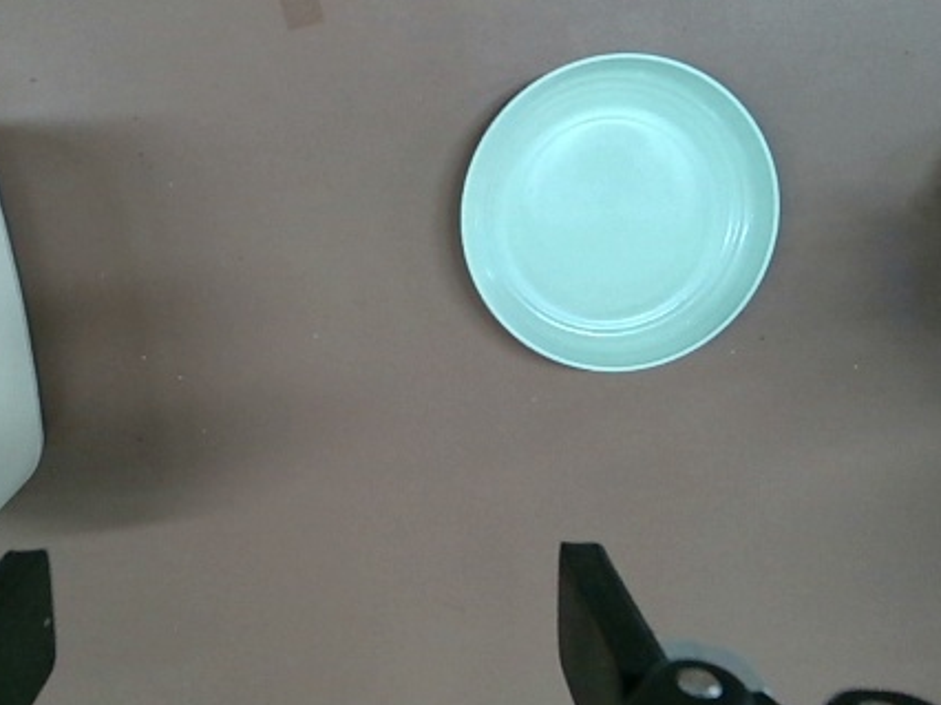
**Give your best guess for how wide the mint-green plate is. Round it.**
20 centimetres

